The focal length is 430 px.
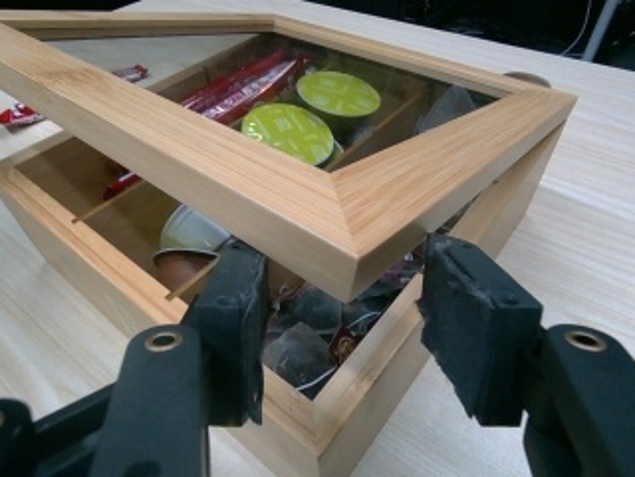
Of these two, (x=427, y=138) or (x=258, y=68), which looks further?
(x=258, y=68)

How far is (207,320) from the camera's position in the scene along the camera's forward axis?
0.070 m

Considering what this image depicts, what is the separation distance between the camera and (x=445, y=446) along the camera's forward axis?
0.640 ft

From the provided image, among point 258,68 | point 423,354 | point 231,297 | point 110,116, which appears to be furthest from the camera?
point 258,68

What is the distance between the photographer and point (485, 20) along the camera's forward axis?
6.856 ft

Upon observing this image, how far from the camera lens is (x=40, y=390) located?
8.49 inches

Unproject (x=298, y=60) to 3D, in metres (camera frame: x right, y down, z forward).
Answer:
(-0.013, -0.124, 0.301)

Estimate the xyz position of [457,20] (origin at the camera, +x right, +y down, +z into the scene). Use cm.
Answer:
(70.3, -109.4, 217.2)

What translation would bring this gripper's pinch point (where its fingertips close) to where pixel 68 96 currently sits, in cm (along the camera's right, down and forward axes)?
(-7.9, -4.8, 1.1)

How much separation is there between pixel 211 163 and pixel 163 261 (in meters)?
0.120

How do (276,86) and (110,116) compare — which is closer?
(110,116)

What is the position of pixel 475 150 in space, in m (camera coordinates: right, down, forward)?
(0.056, -0.031, 0.153)

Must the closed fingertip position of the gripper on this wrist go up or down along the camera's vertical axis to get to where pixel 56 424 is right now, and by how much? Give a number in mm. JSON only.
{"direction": "down", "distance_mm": 20}

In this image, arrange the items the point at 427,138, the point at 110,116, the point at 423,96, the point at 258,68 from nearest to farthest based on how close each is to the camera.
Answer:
the point at 110,116
the point at 427,138
the point at 423,96
the point at 258,68

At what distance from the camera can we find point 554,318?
24.1 centimetres

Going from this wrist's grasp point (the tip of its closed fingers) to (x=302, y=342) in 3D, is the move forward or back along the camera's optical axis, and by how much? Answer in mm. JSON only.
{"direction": "forward", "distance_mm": 63}

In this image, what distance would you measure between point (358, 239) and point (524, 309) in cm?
3.0

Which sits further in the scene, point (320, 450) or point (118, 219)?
point (118, 219)

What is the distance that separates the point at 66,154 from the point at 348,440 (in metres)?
0.218

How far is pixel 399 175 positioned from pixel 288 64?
0.216m

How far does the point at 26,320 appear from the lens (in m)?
0.245

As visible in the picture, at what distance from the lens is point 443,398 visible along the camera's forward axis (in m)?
0.210

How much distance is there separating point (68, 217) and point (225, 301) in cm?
15.9

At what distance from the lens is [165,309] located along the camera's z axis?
15.8 centimetres

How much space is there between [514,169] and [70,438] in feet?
0.702

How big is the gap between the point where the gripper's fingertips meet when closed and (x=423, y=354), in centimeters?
11.2

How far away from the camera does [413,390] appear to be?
213 mm
